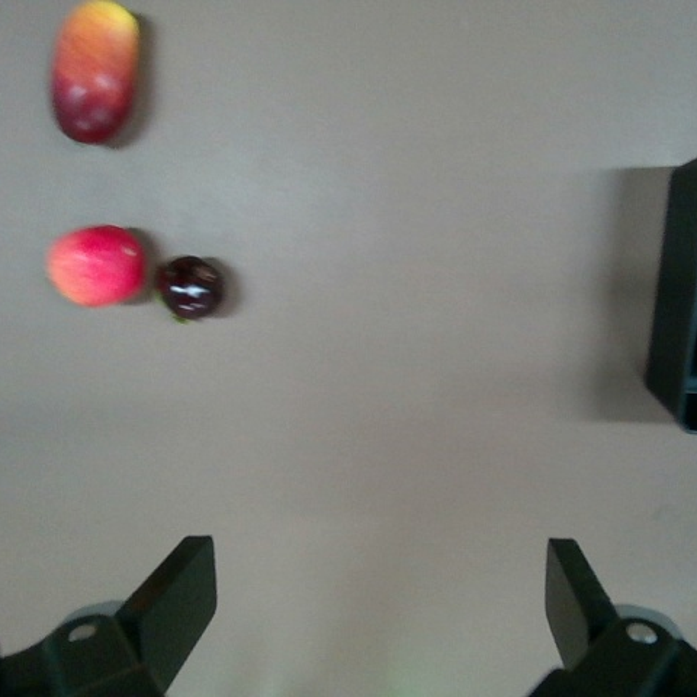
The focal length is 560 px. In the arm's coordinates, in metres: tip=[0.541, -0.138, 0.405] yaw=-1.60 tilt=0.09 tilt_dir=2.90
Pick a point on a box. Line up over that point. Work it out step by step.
Box: at (681, 291)
Going straight down, the gripper lands at: (413, 344)
Gap right in the image ≈ 0.237 m
Gap up in the image ≈ 0.053 m
Image right, in the arm's axes = (cos(yaw), sin(yaw)) = (cos(-1.60), sin(-1.60)) = (-0.029, -1.000)
Image up, in the arm's axes = (-sin(yaw), cos(yaw)) = (1.000, -0.029)
Move = gap right × image right + gap up × image up = 0.237 × (-0.029, -1.000) + 0.053 × (1.000, -0.029) = (0.046, -0.239) m
Target = tip + move = (0.541, -0.138) + (0.046, -0.239) = (0.587, -0.377) m
Distance to move = √(0.046² + (-0.239)²) = 0.243 m
Lined up to begin with (within 0.02 m)? 0.243 ≥ 0.02, so no
